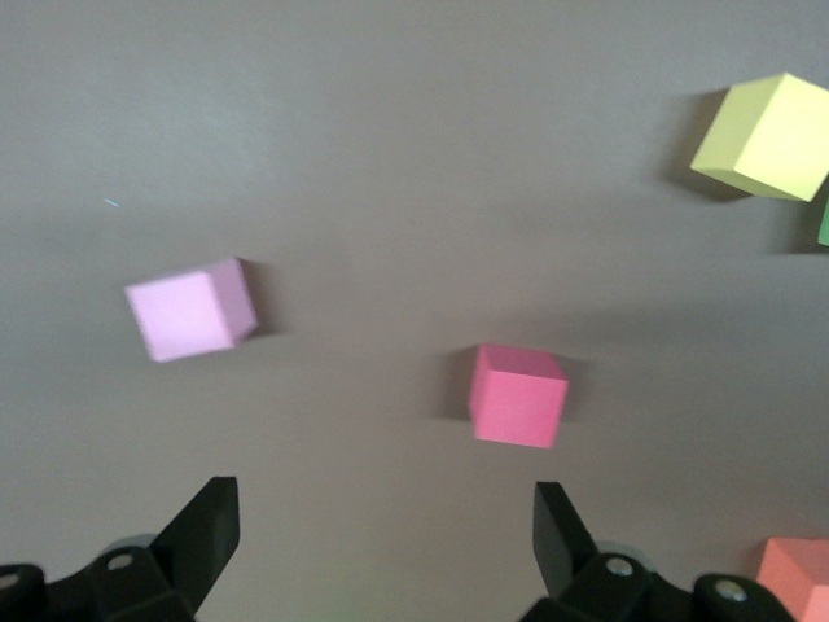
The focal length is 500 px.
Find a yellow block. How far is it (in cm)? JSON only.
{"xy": [767, 138], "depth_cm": 32.5}
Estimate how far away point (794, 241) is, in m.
0.403
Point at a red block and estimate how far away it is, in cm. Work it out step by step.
Pixel: (518, 395)
Endpoints: (511, 444), (524, 350)
Span in pixels = √((524 - 511)² + (444 - 350)²) = 95 px
True span ≈ 7.8 cm
Depth = focal length · true span / span in pixels = 500 · 7.8 / 95 = 41.1 cm
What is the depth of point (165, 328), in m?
0.373
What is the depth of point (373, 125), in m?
0.383
